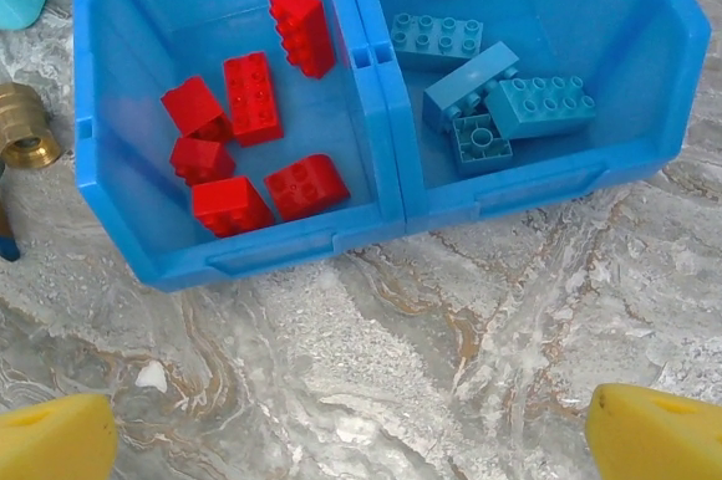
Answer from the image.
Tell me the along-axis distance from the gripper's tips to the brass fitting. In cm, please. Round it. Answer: 28 cm
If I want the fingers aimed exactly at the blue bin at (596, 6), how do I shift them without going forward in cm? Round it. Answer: Right by 15 cm, up by 7 cm
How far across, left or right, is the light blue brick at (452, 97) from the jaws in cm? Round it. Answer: Right by 7 cm
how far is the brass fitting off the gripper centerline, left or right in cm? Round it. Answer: Left by 24 cm
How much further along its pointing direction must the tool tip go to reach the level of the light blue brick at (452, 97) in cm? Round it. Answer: 25 cm
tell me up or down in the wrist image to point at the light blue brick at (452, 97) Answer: Up
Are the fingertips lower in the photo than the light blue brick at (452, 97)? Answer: Yes
